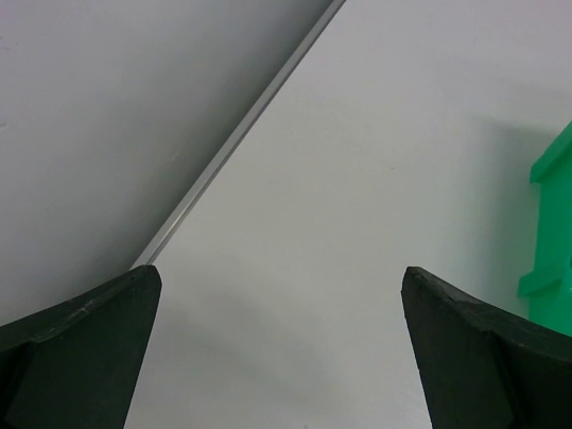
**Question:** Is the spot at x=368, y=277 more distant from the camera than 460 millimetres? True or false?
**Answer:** False

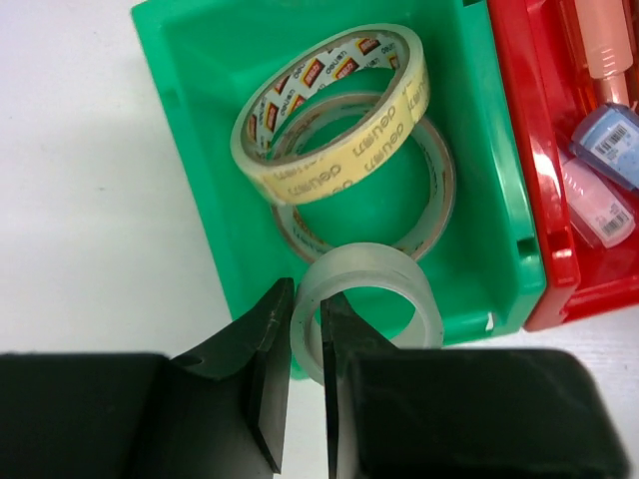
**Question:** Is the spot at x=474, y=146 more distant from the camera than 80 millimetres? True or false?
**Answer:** True

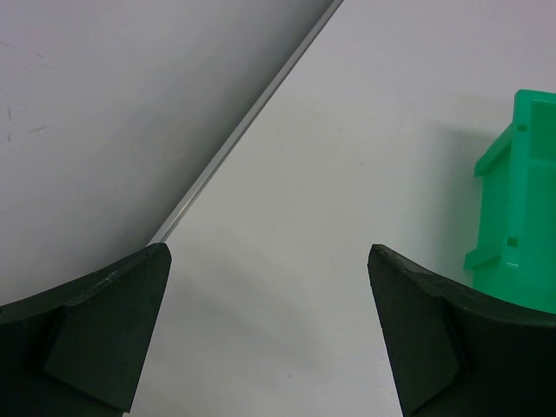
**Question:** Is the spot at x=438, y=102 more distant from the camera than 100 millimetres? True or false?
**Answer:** True

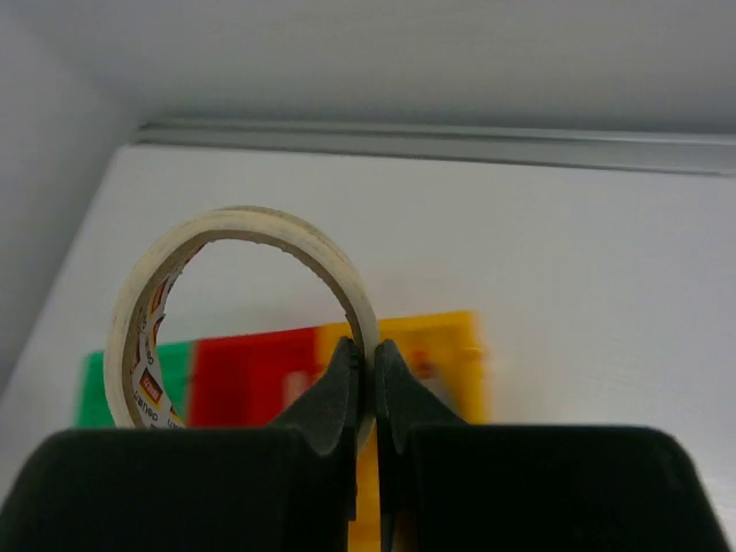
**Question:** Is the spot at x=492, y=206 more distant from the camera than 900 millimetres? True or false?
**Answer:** False

